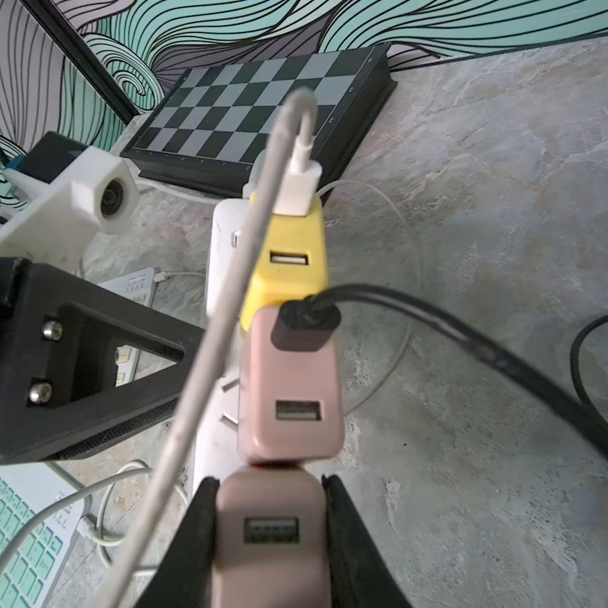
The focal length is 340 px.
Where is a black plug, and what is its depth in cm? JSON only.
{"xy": [302, 330], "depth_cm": 8.3}
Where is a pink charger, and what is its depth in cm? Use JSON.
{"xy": [292, 419], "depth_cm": 8.6}
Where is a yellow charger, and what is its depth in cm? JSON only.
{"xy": [292, 262], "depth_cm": 9.6}
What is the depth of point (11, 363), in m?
0.113
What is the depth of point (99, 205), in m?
0.167
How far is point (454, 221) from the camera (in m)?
0.263
